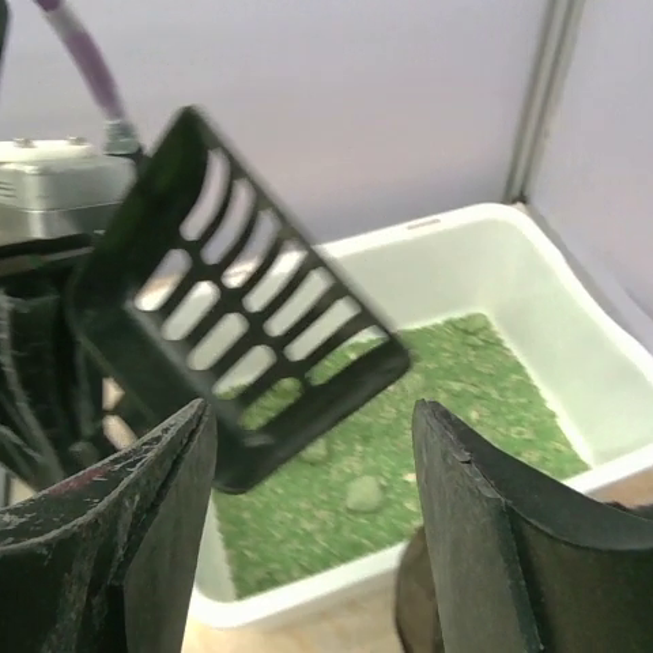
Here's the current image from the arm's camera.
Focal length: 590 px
Is the black slotted scoop seen at x=233, y=333 rightward of where the gripper currently is? Yes or no?
No
If the hand keeps moving straight where it points, how far until the fingertips are level with the black slotted scoop seen at x=233, y=333?
Estimated 6.6 centimetres.
